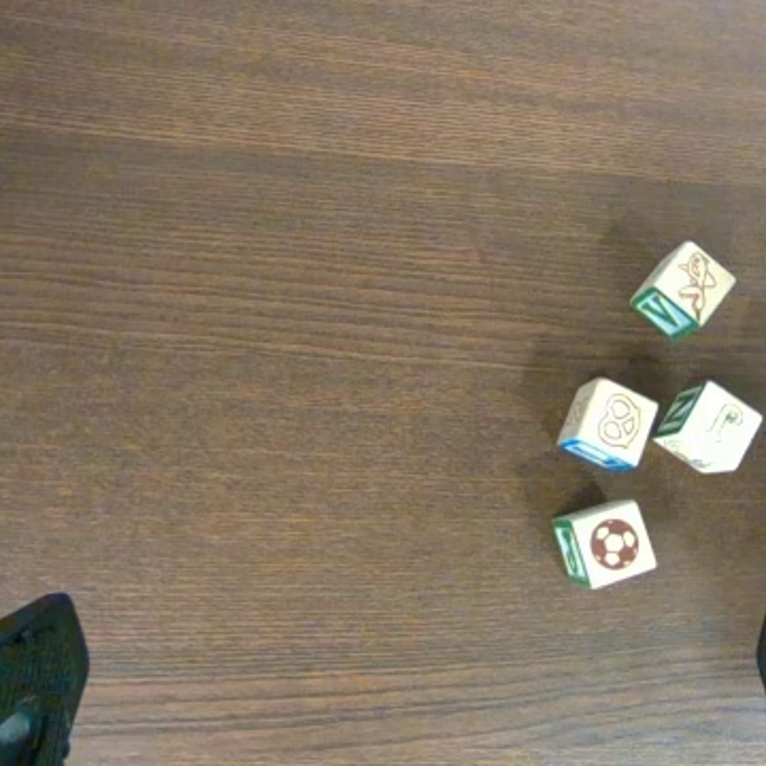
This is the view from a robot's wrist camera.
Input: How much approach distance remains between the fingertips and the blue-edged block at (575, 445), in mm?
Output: around 197 mm
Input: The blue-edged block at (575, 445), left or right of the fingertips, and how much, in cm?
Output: right by 6.7 cm
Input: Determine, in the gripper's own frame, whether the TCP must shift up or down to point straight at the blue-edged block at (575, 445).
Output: down
